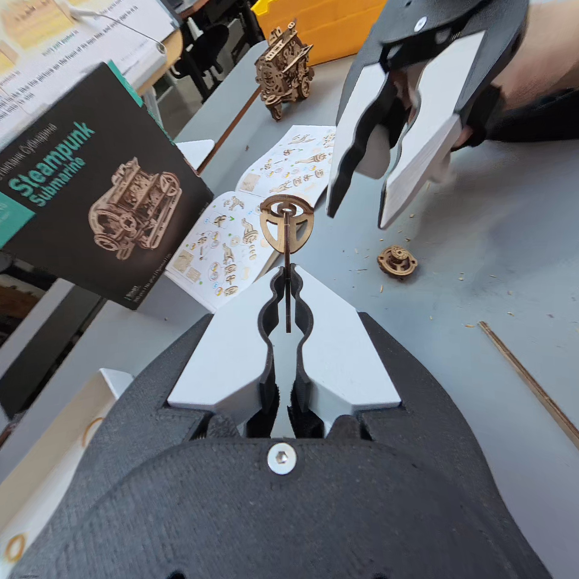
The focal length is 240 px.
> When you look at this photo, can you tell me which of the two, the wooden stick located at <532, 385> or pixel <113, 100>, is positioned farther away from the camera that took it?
Pixel <113, 100>.
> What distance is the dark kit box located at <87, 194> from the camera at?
Roughly 23.8 cm.
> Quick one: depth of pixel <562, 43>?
Roughly 14.8 cm.
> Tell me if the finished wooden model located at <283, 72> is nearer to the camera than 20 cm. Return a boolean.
False
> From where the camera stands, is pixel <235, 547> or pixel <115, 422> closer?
Pixel <235, 547>.
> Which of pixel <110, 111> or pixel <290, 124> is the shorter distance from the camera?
Pixel <110, 111>.
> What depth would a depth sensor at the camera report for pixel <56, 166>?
Roughly 21.5 cm.
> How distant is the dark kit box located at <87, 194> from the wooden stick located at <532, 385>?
Roughly 38.1 cm.
